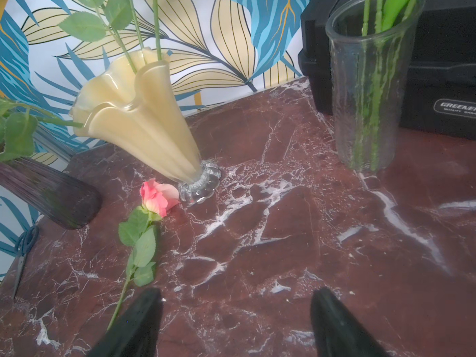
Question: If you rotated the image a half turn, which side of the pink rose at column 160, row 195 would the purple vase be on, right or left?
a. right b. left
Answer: a. right

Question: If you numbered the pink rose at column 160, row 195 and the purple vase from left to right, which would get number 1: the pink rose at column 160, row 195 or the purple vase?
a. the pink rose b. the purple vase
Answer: b. the purple vase

